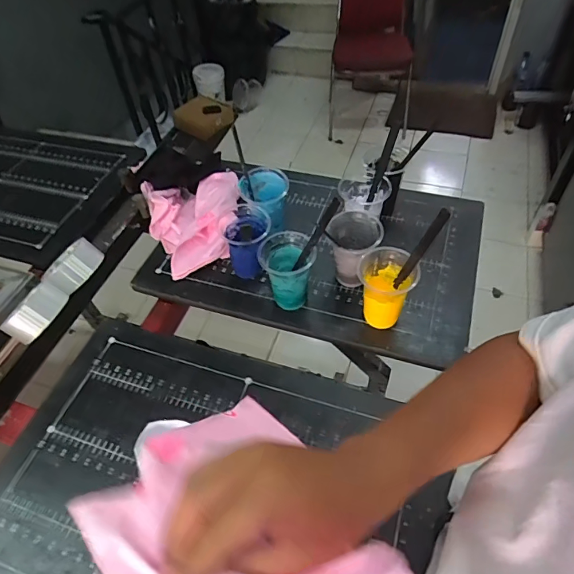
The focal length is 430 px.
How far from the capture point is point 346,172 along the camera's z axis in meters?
2.29

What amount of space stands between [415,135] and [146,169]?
144.6 cm

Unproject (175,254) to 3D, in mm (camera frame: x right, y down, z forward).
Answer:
(-208, -61, 806)

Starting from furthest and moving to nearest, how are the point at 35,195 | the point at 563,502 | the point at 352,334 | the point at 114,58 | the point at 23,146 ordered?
the point at 114,58 → the point at 23,146 → the point at 35,195 → the point at 352,334 → the point at 563,502

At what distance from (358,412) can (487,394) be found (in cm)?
27.3

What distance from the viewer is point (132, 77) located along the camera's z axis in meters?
2.28

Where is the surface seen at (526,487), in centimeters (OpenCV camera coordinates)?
(17.5, 14.7, 31.7)

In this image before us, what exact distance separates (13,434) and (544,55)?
1.86 meters

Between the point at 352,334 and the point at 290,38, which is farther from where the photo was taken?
the point at 290,38

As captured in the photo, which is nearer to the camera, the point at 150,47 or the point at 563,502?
the point at 563,502

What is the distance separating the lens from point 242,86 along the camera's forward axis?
2597mm

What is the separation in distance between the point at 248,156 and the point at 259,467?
6.679ft

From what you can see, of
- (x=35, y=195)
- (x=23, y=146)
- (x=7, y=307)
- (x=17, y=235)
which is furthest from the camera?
(x=23, y=146)

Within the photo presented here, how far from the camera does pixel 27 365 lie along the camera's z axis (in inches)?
27.54

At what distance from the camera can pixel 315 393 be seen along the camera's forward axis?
2.061 feet

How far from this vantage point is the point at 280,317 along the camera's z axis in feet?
2.38

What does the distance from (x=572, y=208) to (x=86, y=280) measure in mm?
1511

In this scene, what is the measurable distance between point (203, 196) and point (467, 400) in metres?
0.68

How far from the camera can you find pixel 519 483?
32.6 cm

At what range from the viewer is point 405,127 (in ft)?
6.38

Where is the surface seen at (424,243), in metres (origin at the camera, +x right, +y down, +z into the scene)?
(0.187, -0.060, 0.593)

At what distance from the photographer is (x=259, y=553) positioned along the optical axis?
24.2cm

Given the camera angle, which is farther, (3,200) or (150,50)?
(150,50)
